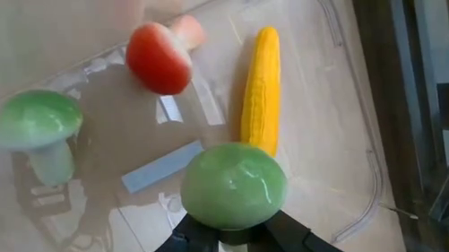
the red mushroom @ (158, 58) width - 0.9 inches.
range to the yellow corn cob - 5.0 inches.
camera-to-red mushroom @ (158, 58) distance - 4.0 inches.
